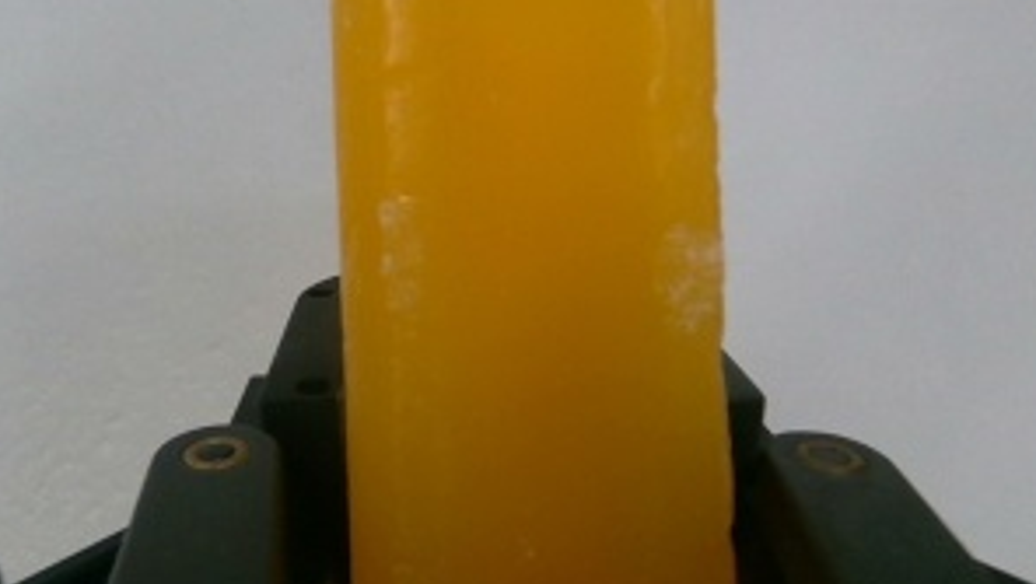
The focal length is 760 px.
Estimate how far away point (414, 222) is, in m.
0.071
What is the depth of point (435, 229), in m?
0.070
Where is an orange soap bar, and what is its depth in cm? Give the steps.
Pixel: (526, 47)
Endpoints: (348, 362), (719, 350)
Size in the image = √((719 − 348)² + (362 − 350)²) = 371 px
Actual size ≈ 3.6 cm
Distance from the camera = focal length × actual size ÷ size in the image = 760 × 3.6 ÷ 371 = 7.4 cm
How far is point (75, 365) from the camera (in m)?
0.149
